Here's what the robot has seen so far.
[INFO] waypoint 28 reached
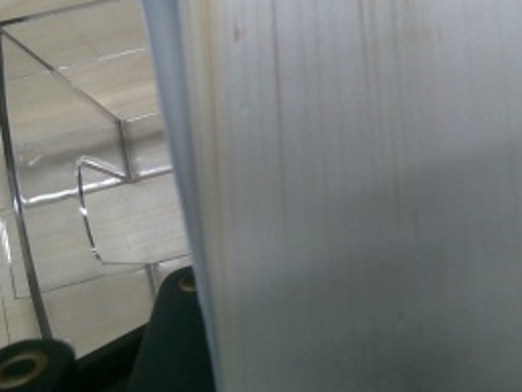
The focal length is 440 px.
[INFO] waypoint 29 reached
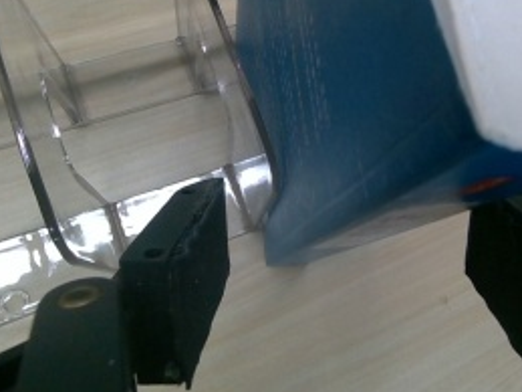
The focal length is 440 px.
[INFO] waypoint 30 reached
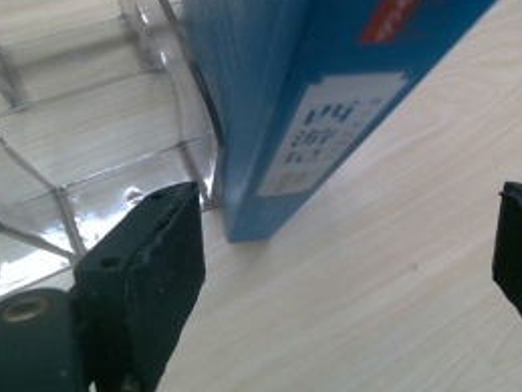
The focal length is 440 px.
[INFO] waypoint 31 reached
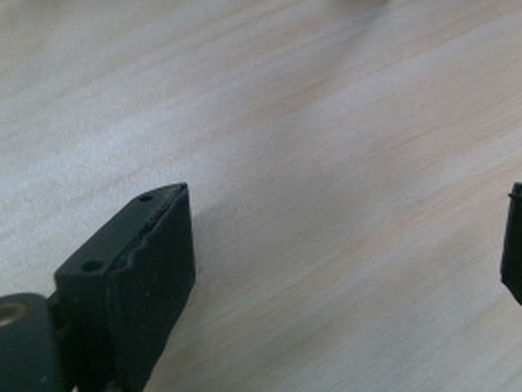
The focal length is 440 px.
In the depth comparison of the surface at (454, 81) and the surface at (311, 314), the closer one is the surface at (311, 314).
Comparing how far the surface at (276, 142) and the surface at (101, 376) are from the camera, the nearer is the surface at (101, 376).
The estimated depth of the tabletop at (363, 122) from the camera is 13 cm.
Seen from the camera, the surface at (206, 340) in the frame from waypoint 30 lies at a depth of 26 cm.
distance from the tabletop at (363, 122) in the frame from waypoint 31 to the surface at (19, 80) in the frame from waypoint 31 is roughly 10 cm
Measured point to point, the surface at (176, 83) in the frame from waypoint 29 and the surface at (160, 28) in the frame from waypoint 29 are 4 cm apart.
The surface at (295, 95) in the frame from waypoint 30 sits 9 cm from the camera.
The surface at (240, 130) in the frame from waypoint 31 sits 13 cm from the camera.
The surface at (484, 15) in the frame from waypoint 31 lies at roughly 15 cm from the camera.
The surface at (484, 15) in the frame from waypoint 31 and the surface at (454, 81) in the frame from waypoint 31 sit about 3 cm from each other.
